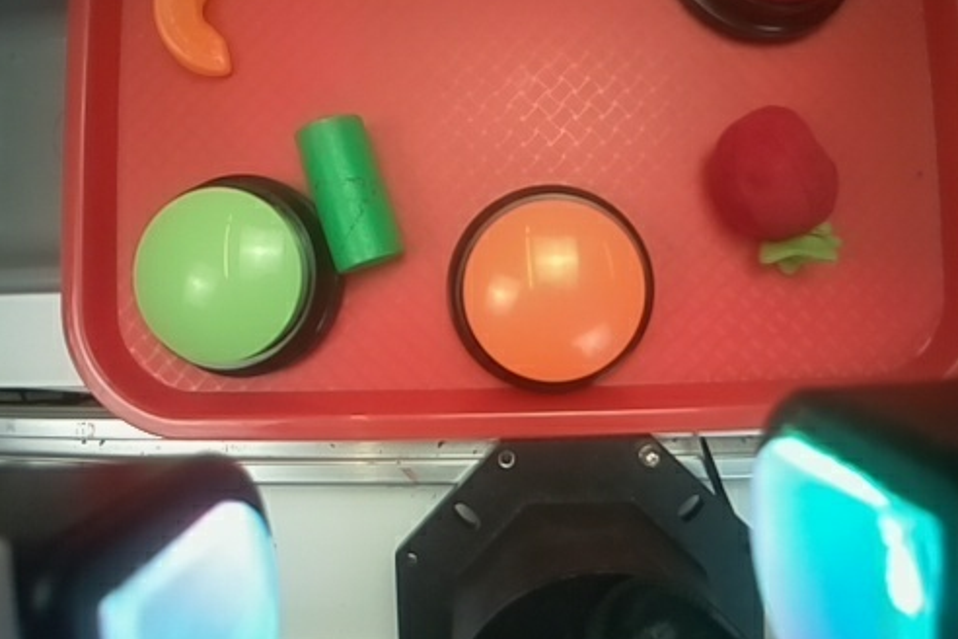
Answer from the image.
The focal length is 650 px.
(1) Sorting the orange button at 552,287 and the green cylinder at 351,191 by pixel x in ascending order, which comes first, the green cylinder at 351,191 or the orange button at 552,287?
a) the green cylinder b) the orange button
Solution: a)
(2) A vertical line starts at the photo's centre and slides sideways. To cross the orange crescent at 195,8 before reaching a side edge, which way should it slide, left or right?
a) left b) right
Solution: a)
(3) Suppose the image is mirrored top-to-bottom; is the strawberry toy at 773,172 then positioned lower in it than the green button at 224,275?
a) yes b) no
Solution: a)
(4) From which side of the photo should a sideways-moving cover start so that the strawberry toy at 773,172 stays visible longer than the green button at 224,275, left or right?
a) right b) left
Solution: b)
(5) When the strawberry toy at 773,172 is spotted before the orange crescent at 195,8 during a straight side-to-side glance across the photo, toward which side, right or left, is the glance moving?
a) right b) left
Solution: b)
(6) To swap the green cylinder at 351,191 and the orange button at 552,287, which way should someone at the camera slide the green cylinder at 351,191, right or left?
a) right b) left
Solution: a)
